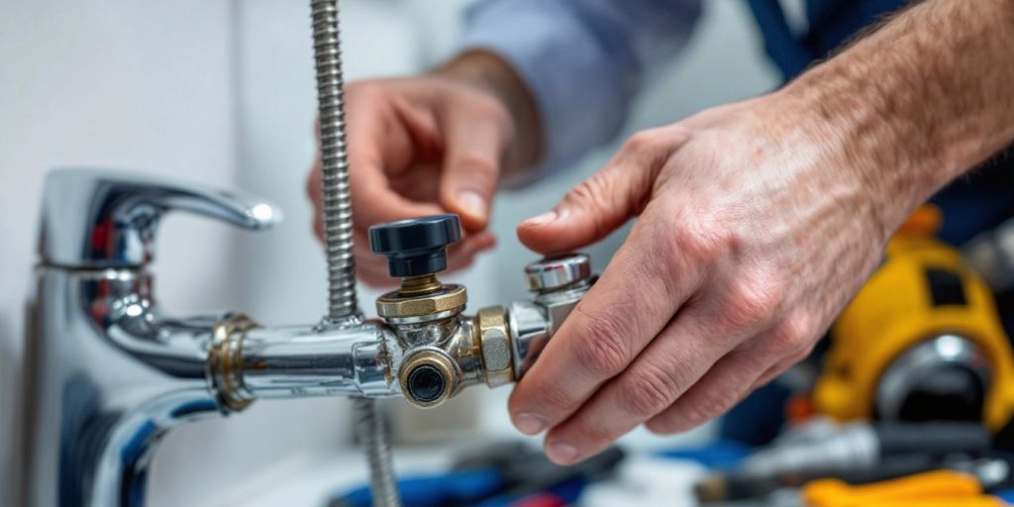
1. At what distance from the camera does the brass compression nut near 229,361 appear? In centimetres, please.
Around 44.0cm.
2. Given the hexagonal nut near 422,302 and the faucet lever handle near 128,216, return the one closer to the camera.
The hexagonal nut sits closer.
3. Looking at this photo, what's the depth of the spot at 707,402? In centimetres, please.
Its depth is about 45.9cm.
